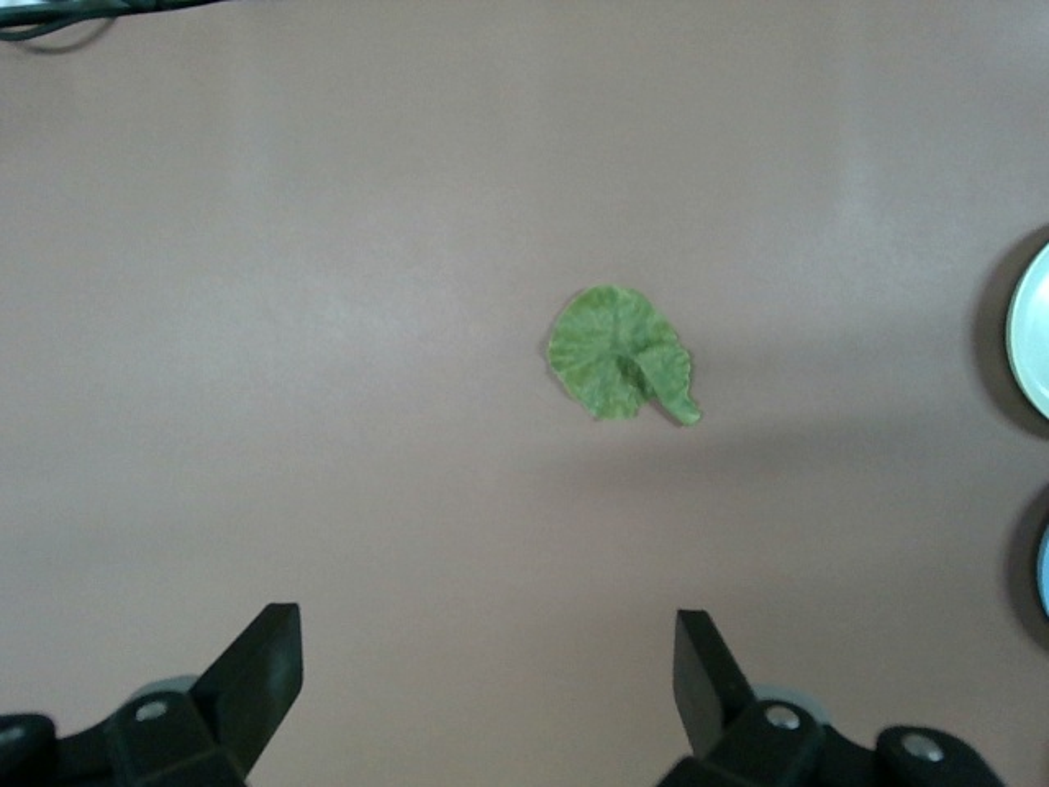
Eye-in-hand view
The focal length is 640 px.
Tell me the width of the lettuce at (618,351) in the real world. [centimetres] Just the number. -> 12.2
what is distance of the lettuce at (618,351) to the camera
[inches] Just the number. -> 21.7
